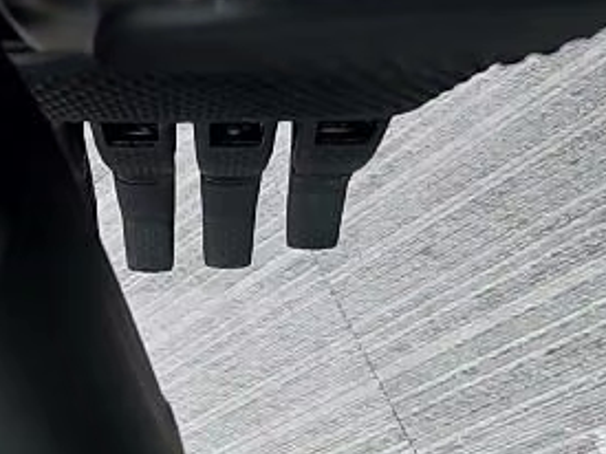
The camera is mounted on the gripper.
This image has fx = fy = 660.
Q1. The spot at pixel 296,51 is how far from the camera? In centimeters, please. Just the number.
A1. 6.4

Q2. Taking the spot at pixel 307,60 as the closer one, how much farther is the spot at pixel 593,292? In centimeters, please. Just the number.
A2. 53.5

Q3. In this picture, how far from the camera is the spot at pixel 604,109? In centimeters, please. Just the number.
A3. 62.3

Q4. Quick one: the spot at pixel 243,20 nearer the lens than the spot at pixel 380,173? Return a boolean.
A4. True

